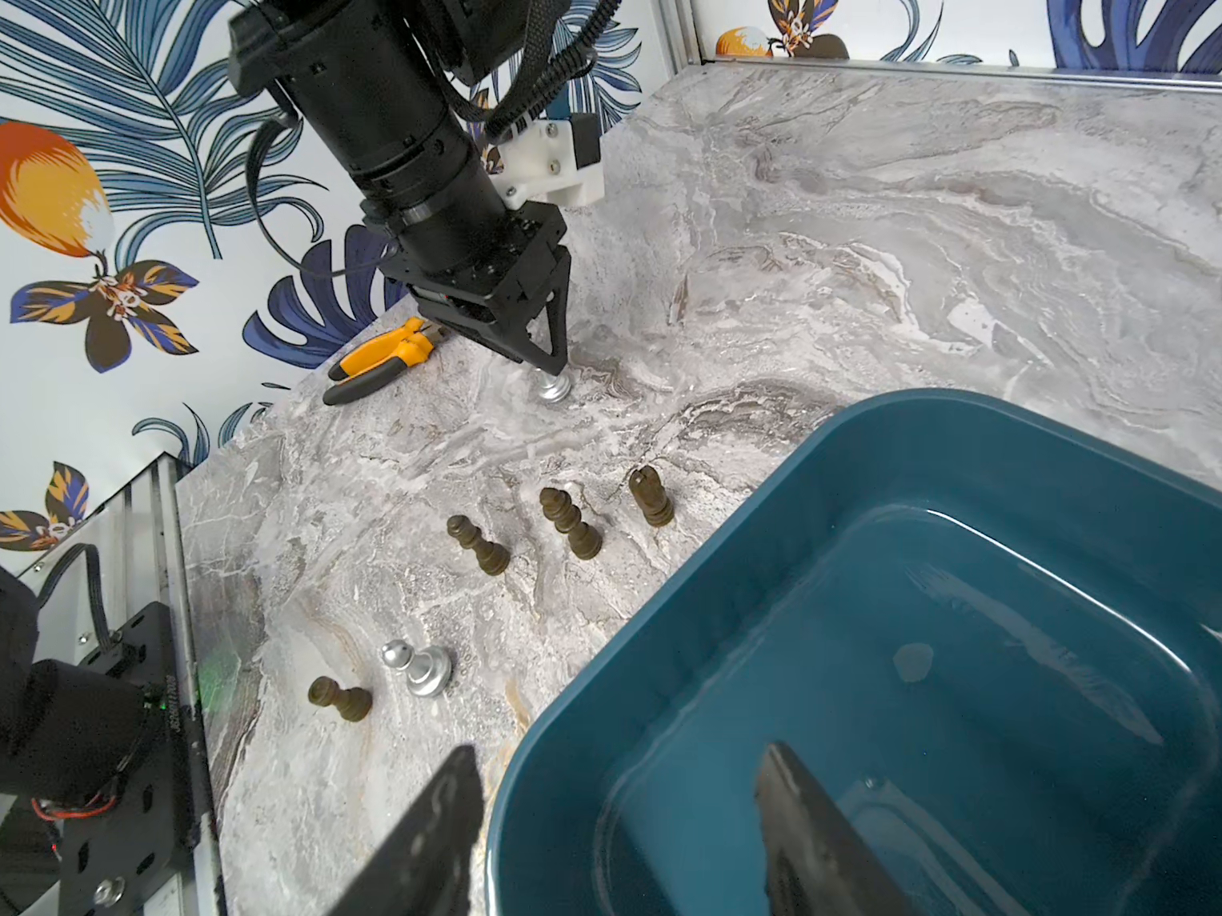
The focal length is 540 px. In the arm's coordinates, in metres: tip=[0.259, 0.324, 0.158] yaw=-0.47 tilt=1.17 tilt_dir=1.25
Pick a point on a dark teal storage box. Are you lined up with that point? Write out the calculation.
Dark teal storage box: at (1081, 682)
Spot straight below the gripper: (745, 863)
Error right in the image ≈ 0.129 m
Error up in the image ≈ 0.050 m
Image right, in the arm's axes = (cos(yaw), sin(yaw)) = (cos(-0.47), sin(-0.47)) = (0.892, -0.453)
Image up, in the arm's axes = (-sin(yaw), cos(yaw)) = (0.453, 0.892)
Move = error right × image right + error up × image up = 0.129 × (0.892, -0.453) + 0.050 × (0.453, 0.892) = (0.138, -0.014) m
Target = tip + move = (0.259, 0.324) + (0.138, -0.014) = (0.397, 0.310) m
Length of the move = √(0.138² + (-0.014)²) = 0.139 m
Lined up (within 0.02 m)? 0.139 ≥ 0.02, so no
